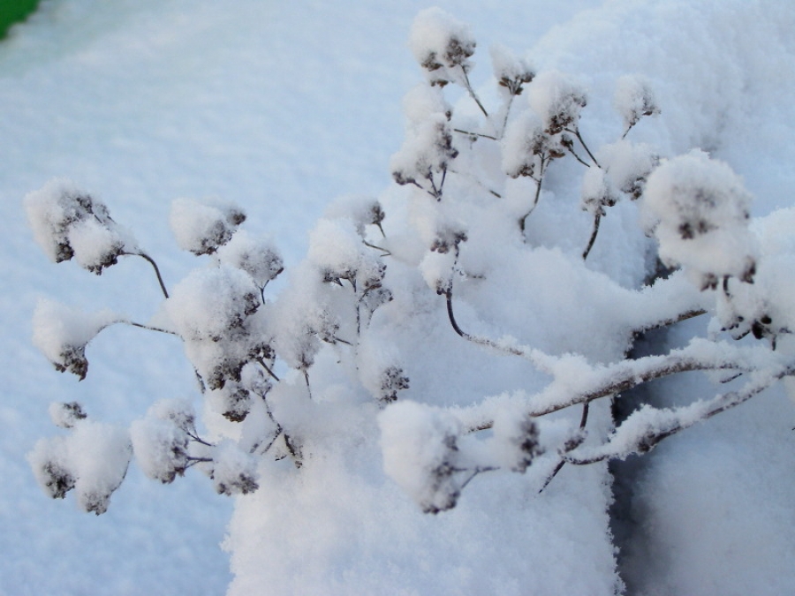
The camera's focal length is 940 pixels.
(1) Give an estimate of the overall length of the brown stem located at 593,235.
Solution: about 0.016 m
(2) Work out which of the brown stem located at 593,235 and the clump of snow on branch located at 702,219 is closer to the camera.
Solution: the clump of snow on branch
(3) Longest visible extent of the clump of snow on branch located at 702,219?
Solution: about 0.027 m
